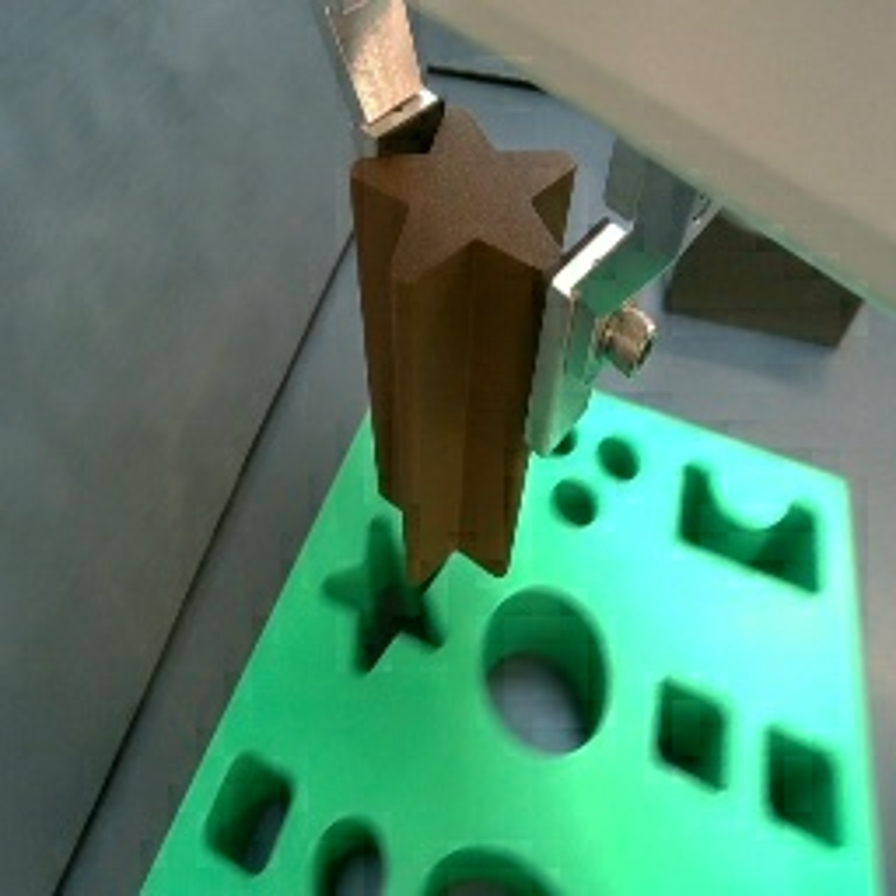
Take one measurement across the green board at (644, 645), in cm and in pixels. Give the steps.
Physical span ≈ 24.2 cm
Edges: (260, 645), (859, 645)
Span in the image = 859 − 260 = 599 px
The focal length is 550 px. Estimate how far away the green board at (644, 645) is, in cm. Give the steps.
Depth = focal length × physical span / span in the image = 550 × 24.2 / 599 = 22.2 cm
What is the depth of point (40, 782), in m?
0.222
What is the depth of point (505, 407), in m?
0.134
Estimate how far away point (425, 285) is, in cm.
11.1
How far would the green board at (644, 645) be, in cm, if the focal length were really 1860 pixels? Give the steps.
Depth = focal length × physical span / span in the image = 1860 × 24.2 / 599 = 75.1 cm
